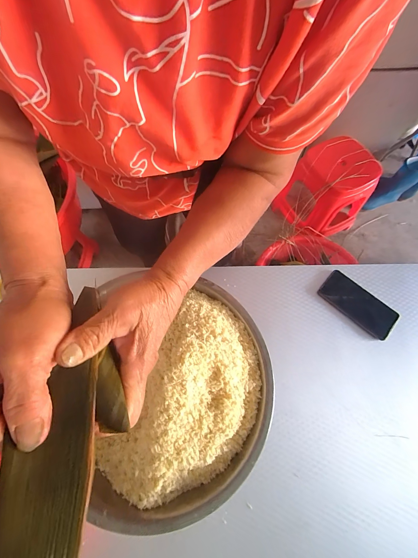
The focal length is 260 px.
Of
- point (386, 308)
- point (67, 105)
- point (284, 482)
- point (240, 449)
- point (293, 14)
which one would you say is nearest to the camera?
point (293, 14)

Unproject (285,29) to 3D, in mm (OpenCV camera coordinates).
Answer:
(45, -146, 150)

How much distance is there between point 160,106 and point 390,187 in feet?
4.648

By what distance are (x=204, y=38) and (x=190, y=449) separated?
45.0 cm

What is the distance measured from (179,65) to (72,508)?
0.278m

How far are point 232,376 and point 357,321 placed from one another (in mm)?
340

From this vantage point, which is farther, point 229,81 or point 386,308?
point 386,308

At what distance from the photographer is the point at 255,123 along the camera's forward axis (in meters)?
0.222

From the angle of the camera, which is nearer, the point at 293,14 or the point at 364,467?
the point at 293,14

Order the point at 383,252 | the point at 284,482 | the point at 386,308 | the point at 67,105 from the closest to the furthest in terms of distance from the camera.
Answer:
the point at 67,105 < the point at 284,482 < the point at 386,308 < the point at 383,252

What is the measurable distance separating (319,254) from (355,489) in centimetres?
78.0

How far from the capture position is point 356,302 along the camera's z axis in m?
0.580

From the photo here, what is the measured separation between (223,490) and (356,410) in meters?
0.309

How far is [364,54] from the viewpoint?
17.6 cm

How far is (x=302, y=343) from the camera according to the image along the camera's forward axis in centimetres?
55.2

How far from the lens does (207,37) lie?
0.158 metres

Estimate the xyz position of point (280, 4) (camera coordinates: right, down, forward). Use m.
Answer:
(0.040, -0.153, 0.143)

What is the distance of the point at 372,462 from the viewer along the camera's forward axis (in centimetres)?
48.6

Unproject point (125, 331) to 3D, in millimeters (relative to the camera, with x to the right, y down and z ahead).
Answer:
(-66, 41, 199)

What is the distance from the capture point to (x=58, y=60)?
0.166 meters

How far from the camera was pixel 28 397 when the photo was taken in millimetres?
154

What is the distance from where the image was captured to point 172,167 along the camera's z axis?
0.878ft

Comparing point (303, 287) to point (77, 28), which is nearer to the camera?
point (77, 28)
